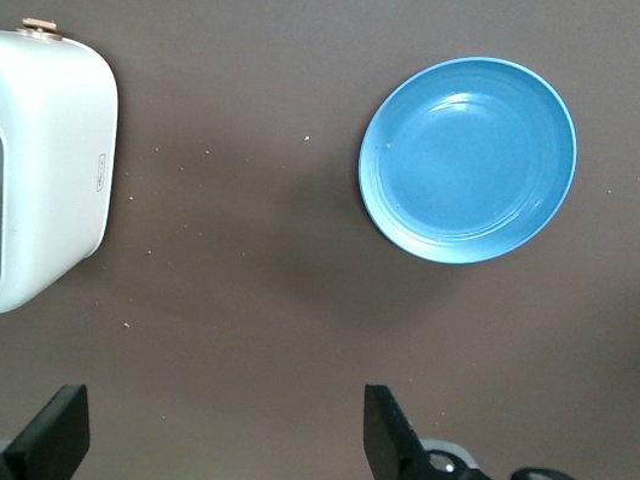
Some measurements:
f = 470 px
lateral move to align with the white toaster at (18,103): 157 mm to the left
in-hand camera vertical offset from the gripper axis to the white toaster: 128 mm up
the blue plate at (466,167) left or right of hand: right
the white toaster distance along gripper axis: 172 mm
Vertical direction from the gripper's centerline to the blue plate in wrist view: up
